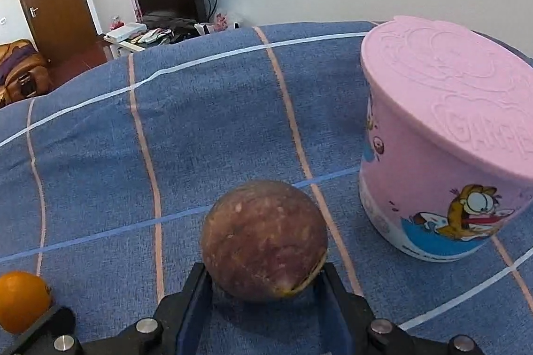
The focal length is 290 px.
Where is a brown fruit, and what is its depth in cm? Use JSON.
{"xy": [265, 239], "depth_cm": 9.4}
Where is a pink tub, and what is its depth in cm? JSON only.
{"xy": [460, 154], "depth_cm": 6.5}
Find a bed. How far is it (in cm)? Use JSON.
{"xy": [94, 164], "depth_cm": 16.1}
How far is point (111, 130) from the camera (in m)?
0.159
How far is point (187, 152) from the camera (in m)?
0.165
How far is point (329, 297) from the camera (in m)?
0.092
